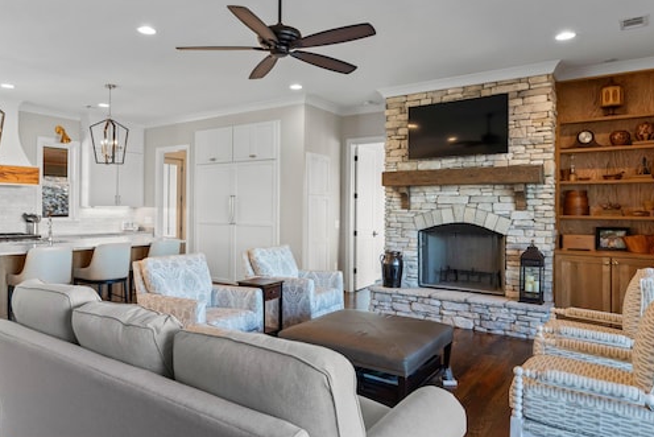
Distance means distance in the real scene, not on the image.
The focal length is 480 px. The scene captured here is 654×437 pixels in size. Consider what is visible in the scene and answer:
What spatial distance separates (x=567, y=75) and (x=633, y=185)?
1.34 meters

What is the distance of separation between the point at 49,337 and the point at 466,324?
168 inches

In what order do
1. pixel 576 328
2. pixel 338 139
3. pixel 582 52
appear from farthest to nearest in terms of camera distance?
pixel 338 139 → pixel 582 52 → pixel 576 328

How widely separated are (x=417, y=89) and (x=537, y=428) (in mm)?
4192

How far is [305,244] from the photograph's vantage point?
6398 millimetres

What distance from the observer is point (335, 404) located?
4.10 feet

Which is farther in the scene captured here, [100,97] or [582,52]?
[100,97]

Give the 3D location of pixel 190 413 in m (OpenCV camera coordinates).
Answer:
(-0.38, 0.54, 1.31)

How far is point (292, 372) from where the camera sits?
4.14 ft

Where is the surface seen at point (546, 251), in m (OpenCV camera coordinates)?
(2.25, 0.33, 5.11)

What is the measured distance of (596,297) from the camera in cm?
497

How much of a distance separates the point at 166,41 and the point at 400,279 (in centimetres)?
361

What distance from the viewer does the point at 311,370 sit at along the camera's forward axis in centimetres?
125

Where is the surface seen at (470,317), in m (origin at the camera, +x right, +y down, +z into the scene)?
(1.51, 1.05, 5.23)

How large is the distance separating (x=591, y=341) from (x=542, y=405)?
2.67 feet

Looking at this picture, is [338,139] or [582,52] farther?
[338,139]

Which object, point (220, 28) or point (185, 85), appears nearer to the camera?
point (220, 28)

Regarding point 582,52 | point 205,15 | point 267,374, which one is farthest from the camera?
point 582,52

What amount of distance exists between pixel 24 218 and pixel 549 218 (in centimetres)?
695

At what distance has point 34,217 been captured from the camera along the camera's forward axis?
267 inches

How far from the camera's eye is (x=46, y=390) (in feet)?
5.93

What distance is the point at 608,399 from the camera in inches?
86.5

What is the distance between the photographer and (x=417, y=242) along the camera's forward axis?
19.0 feet
